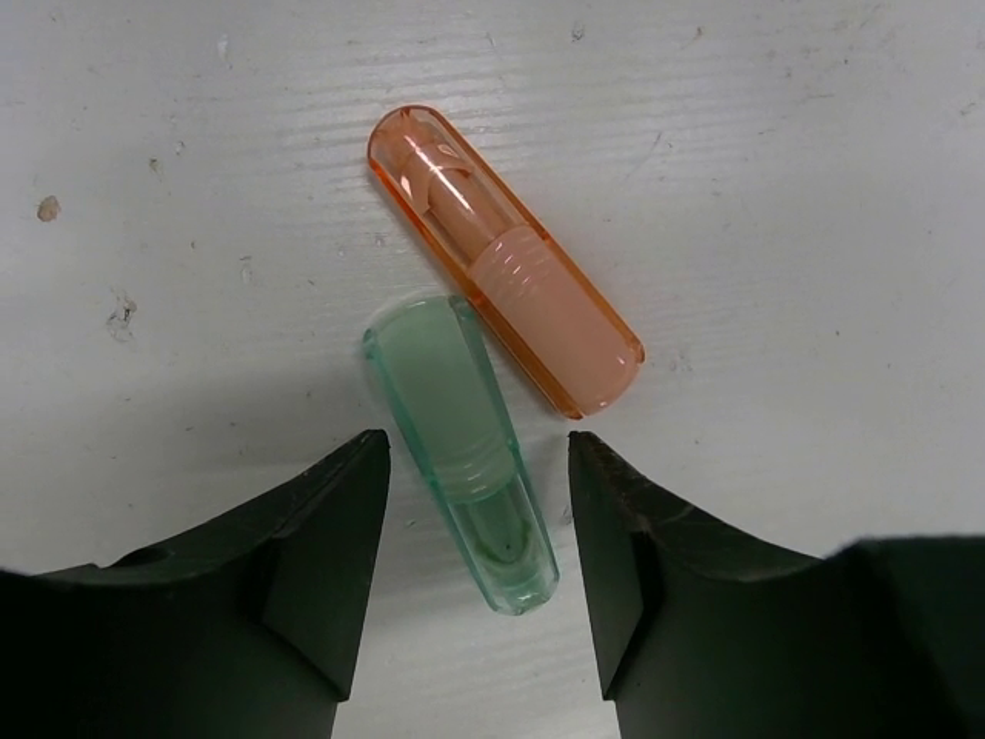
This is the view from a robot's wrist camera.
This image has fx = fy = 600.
Do I correct left or right to get aligned with the orange translucent capsule at column 579, row 353?

Right

How far away along the pointing direction is the green cap at column 425, row 350 from the gripper fingertips in cm? Round it.

1 centimeter

Looking at the image, how far left or right of the fingertips is the green cap at column 425, row 350 in cm? Round it.

1 centimeter left

